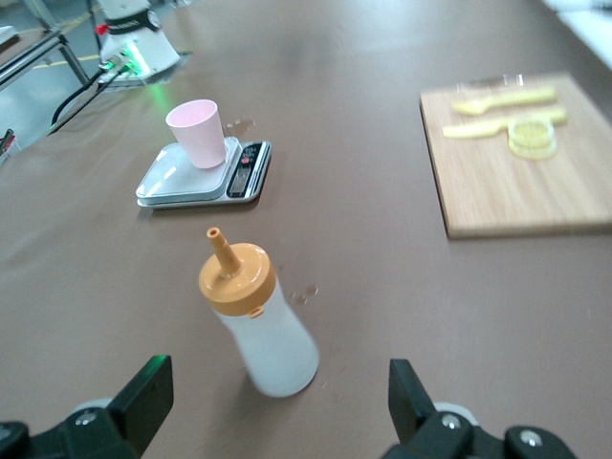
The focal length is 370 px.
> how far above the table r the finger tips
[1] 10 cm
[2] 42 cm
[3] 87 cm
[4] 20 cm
4
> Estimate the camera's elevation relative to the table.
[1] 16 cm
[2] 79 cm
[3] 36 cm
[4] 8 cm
3
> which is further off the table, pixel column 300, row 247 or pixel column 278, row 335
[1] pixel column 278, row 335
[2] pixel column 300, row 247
1
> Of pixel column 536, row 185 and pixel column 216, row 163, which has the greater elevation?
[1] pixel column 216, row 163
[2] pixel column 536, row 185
1
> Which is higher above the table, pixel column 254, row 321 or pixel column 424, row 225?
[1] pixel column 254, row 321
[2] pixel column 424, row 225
1
